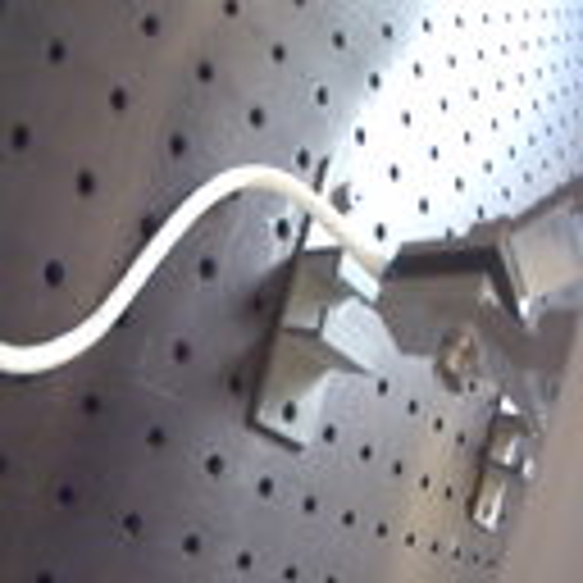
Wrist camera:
Estimate depth: the spot at (248, 111). Answer in millimetres.
174 millimetres.
Where in the image do you see a shiny folded-metal fixture, and how far from the camera (in millimetres)?
(321, 343), 167 millimetres
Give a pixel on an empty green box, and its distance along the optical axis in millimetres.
Not in view.
How far does the spot at (248, 239) lie from the point of view of this shot? Answer in millimetres.
176 millimetres.
